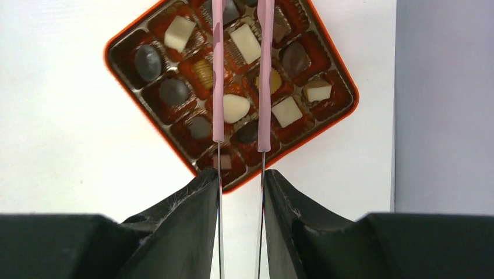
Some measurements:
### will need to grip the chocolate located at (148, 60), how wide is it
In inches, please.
roughly 1.0 inches

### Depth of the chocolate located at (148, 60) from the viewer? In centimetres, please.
I'd estimate 24.3 centimetres.

